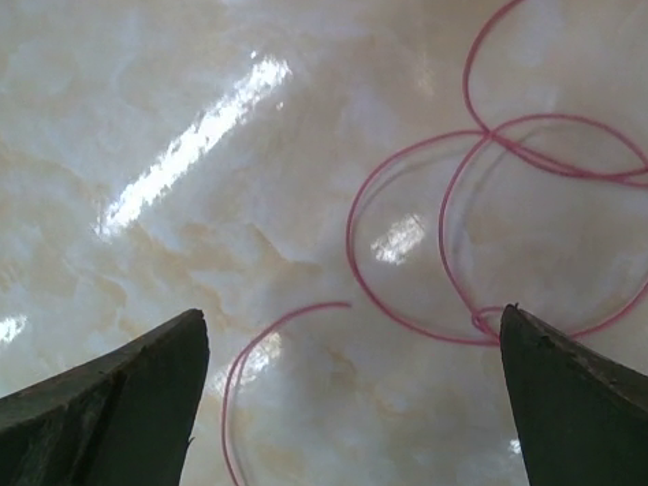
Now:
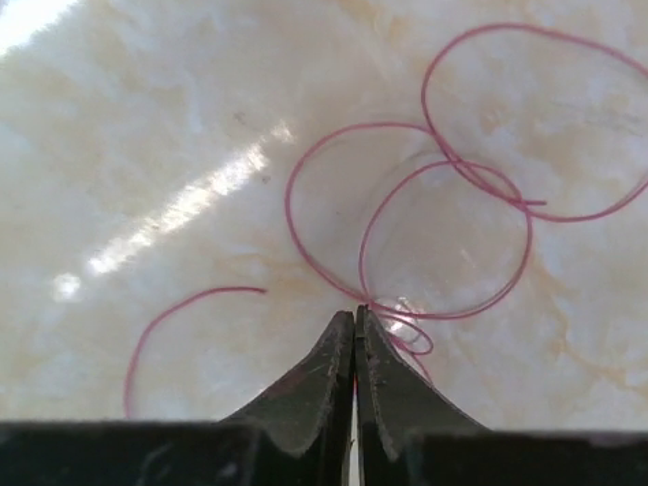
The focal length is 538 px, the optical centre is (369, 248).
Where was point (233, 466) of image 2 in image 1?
on the gripper
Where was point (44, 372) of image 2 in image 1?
out of view
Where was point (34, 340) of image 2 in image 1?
out of view
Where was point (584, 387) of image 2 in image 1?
out of view
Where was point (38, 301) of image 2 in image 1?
out of view
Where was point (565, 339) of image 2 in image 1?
out of view
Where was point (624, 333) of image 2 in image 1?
out of view
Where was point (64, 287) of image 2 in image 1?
out of view
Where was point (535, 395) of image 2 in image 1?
out of view
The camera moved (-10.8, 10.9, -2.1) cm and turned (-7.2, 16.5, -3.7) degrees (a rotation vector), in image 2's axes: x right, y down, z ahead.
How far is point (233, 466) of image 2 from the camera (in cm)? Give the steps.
Same point in image 1: it moves with the camera, so can't triangulate
Depth by eye ≈ 3.2 cm
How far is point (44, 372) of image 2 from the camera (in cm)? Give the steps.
Same point in image 1: out of view, so can't triangulate
Depth by eye ≈ 19.4 cm
